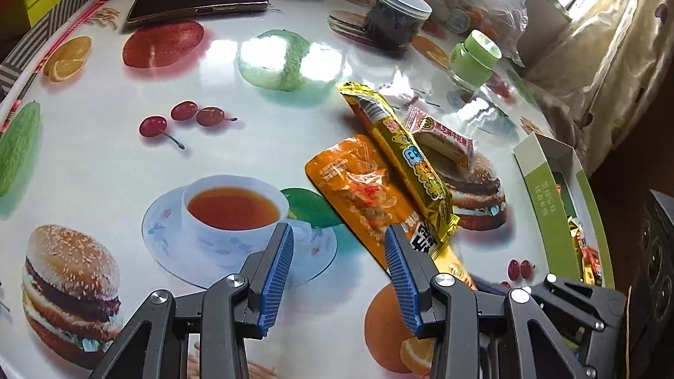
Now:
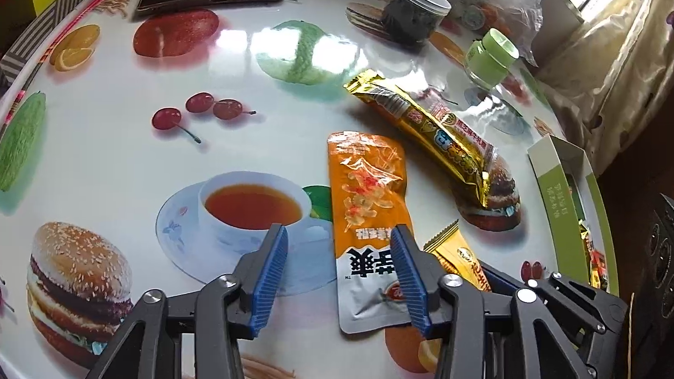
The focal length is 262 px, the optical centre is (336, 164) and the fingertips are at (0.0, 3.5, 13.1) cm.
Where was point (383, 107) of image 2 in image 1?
[364, 112]
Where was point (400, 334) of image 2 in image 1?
[381, 332]
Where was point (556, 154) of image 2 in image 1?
[542, 152]
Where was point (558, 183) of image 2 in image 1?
[545, 181]
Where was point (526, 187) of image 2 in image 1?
[512, 185]
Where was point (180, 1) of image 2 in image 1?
[167, 13]
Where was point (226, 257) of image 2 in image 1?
[208, 257]
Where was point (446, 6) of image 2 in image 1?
[427, 10]
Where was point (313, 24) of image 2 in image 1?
[294, 33]
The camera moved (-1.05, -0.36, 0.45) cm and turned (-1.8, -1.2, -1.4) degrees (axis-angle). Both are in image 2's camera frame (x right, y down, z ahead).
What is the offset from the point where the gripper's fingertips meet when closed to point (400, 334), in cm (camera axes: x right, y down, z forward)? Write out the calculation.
In image 1: (381, 332)
Lens distortion: too large to triangulate
Estimated depth ≈ 12.1 cm
Right of the camera ≈ 3.6 cm
Down from the camera ≈ 9.6 cm
Offset = (right, down, depth) - fingertips = (3.6, 9.6, 12.1) - (0.0, 3.5, 13.1) = (3.6, 6.1, -1.0) cm
Between the fingers? no
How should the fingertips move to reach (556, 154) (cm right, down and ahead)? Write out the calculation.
In image 1: (542, 152)
Lens distortion: too large to triangulate
Estimated depth ≈ 20.5 cm
Right of the camera ≈ 23.6 cm
Down from the camera ≈ -1.0 cm
Offset = (right, down, depth) - fingertips = (23.6, -1.0, 20.5) - (0.0, 3.5, 13.1) = (23.6, -4.5, 7.4) cm
Between the fingers? no
